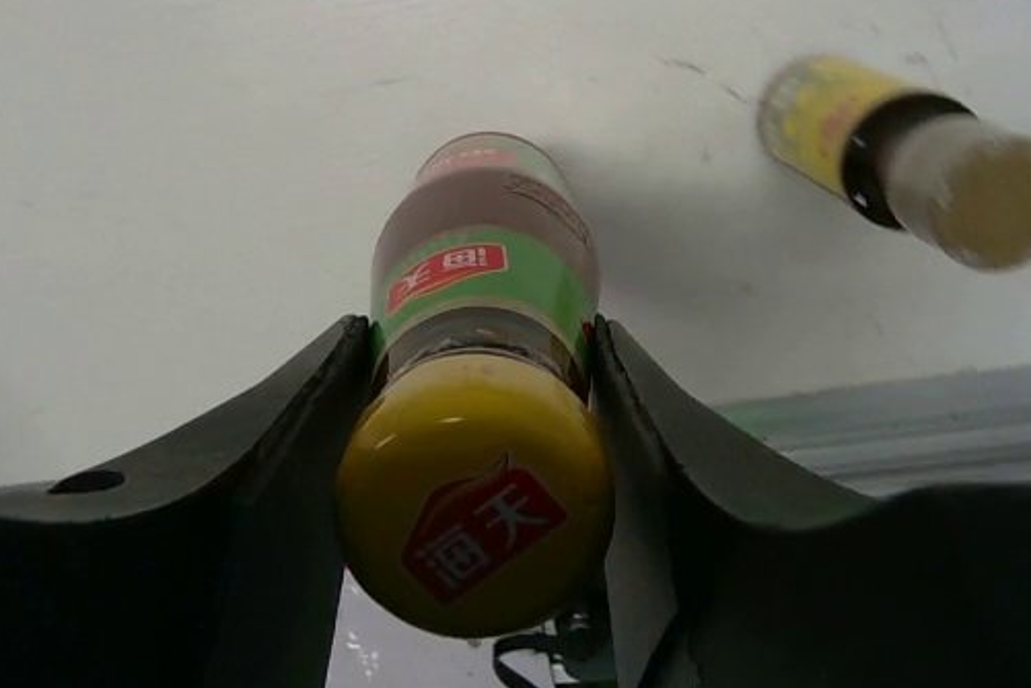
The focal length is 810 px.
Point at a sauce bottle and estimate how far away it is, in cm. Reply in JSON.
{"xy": [984, 192], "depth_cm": 15.7}
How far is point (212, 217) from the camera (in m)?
0.342
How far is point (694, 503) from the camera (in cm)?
6.8
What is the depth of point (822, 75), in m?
0.256
